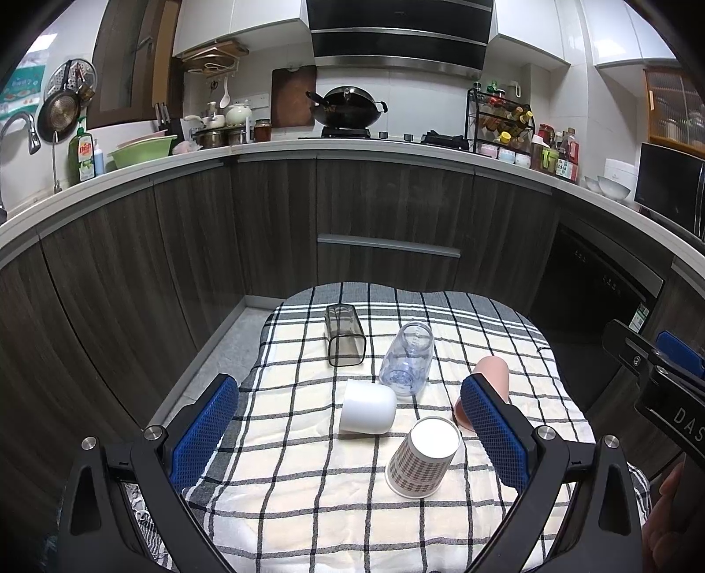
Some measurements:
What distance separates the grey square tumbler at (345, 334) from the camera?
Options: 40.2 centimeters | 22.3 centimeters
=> 40.2 centimeters
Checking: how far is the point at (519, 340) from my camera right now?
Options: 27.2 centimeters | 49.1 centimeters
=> 49.1 centimeters
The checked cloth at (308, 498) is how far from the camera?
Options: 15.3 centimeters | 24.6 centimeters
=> 24.6 centimeters
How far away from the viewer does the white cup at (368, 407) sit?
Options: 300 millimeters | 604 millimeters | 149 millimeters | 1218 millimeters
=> 300 millimeters
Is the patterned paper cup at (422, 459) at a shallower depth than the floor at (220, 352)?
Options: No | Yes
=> Yes
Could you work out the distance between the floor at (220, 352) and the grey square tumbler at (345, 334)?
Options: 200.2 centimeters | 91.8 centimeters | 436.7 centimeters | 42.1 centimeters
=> 91.8 centimeters
